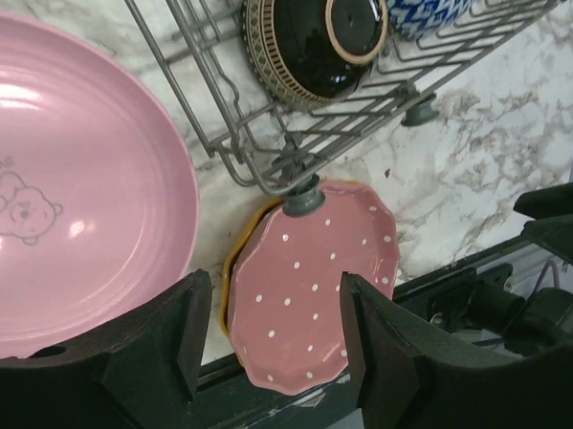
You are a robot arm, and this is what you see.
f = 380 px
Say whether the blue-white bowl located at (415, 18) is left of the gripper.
No
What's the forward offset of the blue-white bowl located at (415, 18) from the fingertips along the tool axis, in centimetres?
26.7 centimetres forward.
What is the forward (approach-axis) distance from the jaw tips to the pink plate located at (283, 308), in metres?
0.077 metres or so.
